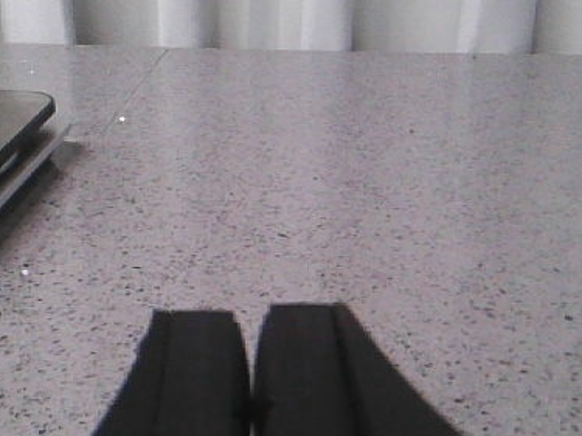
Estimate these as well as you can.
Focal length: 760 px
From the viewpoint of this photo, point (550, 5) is 71 cm away.
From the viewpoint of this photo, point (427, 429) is 8 cm away.
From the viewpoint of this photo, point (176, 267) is 35 cm away.
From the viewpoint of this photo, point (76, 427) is 25 cm away.
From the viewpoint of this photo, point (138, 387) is 9 cm away.
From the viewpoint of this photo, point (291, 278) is 34 cm away.
